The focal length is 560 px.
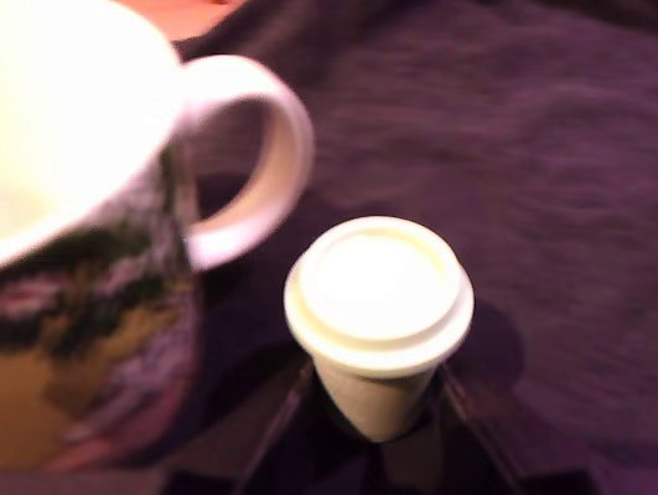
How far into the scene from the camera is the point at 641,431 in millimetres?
134

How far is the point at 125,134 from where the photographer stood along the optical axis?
0.366ft

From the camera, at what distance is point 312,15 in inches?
9.71

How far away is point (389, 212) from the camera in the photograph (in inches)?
7.16

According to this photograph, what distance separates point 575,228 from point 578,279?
0.074 feet

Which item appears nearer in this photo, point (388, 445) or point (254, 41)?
point (388, 445)

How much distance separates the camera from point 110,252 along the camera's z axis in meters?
0.081

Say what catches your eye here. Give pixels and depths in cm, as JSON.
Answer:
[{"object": "coffee cup", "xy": [62, 182], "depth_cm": 12.7}]

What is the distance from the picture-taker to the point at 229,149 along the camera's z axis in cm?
19.5

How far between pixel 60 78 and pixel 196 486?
0.091 meters

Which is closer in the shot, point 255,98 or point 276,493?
point 276,493

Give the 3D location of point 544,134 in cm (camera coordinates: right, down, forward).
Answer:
(8.4, -4.4, 21.6)

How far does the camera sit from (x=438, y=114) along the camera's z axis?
0.222m

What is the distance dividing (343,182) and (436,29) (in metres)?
0.126

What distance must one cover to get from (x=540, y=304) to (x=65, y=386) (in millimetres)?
124

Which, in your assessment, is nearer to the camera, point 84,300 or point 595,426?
point 84,300

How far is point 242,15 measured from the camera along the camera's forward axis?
24.2 centimetres

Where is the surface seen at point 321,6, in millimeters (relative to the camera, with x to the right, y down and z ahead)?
(-3, -108, 250)
